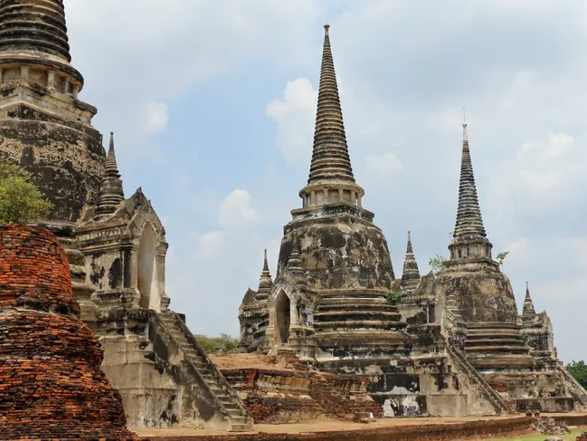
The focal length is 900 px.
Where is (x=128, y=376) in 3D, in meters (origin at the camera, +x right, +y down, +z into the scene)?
(-3.65, 3.46, 20.21)

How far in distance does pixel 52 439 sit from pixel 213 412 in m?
9.34

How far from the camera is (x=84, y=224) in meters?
22.4

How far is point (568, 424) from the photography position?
35.8 metres

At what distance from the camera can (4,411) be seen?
10.7m

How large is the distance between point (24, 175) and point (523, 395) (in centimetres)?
2884

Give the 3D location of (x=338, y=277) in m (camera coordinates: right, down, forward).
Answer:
(1.71, 2.16, 34.15)

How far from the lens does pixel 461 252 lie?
4771 cm

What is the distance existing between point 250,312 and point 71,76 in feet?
42.4

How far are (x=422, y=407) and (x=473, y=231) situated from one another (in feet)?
58.9

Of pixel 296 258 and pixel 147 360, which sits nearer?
pixel 147 360

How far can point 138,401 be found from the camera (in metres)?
19.9

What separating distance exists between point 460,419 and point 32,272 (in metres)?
19.7

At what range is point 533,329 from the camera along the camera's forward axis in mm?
46199

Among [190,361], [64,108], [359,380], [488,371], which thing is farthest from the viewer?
[488,371]

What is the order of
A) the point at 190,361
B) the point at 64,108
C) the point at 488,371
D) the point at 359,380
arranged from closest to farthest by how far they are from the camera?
1. the point at 190,361
2. the point at 64,108
3. the point at 359,380
4. the point at 488,371

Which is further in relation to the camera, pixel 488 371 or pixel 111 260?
pixel 488 371

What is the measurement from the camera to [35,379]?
1106 centimetres

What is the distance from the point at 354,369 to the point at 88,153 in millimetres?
12759

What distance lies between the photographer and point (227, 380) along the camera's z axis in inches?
907

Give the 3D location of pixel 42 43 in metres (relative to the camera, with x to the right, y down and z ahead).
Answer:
(-6.68, -4.71, 24.36)

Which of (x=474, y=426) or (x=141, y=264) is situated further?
(x=474, y=426)

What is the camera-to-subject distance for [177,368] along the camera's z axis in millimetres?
20167
